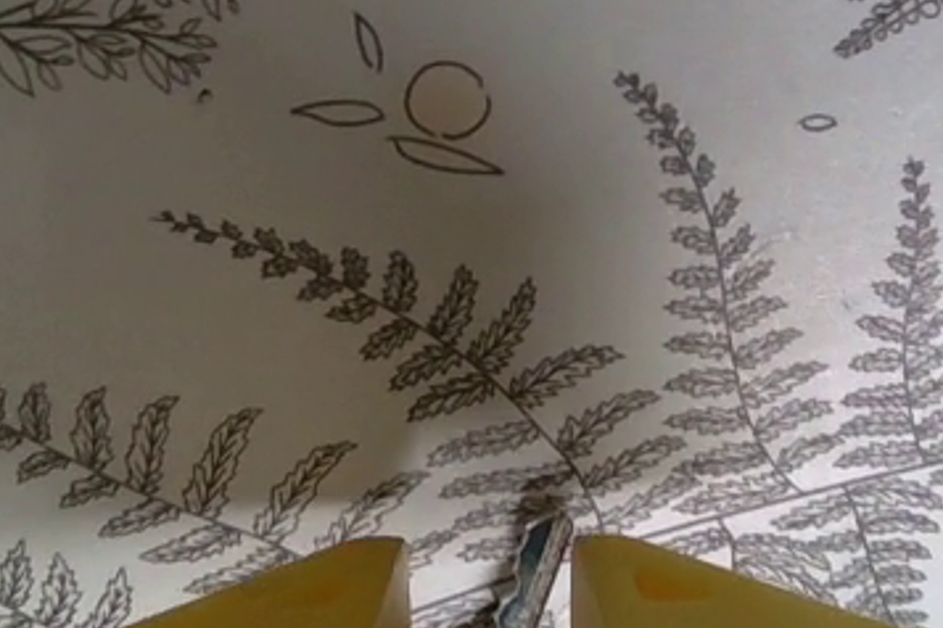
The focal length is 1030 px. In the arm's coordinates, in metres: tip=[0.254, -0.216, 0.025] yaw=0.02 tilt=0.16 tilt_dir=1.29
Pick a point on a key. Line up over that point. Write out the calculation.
Key: at (529, 584)
Where the gripper would land: (486, 505)
Offset right in the picture ≈ 0.004 m
Offset up in the picture ≈ -0.010 m
Picture right, in the arm's axes = (cos(yaw), sin(yaw)) = (cos(0.02), sin(0.02)) = (1.000, 0.020)
Picture up, in the arm's axes = (-sin(yaw), cos(yaw)) = (-0.020, 1.000)
Move = offset right · picture right + offset up · picture up = 0.004 · (1.000, 0.020) + (-0.010) · (-0.020, 1.000) = (0.004, -0.010) m
Goal = tip + move = (0.254, -0.216) + (0.004, -0.010) = (0.258, -0.226) m
Distance to move = √(0.004² + (-0.010)²) = 0.011 m
Lined up already (within 0.02 m)? 0.011 < 0.02, so yes
